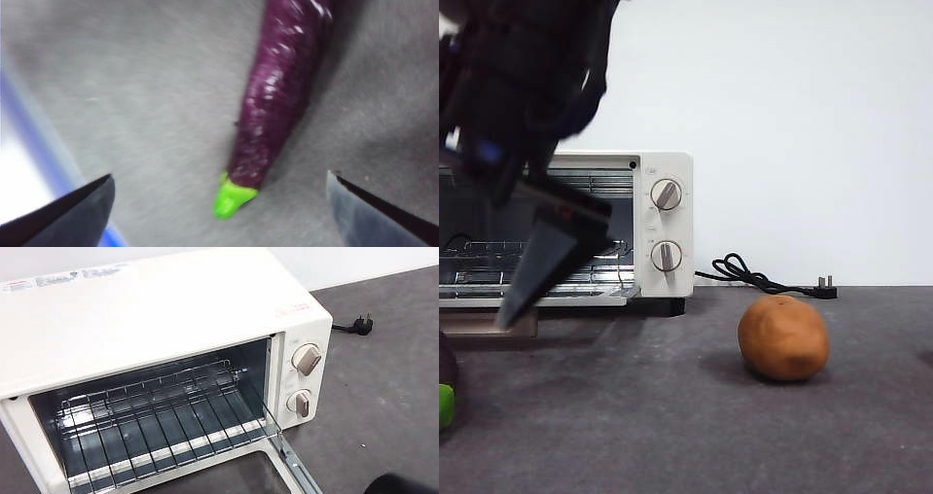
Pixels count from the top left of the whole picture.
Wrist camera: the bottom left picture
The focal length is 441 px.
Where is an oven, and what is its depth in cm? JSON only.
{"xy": [146, 303], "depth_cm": 51.1}
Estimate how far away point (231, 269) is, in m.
0.573
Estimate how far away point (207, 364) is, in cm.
67.9
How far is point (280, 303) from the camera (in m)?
0.523
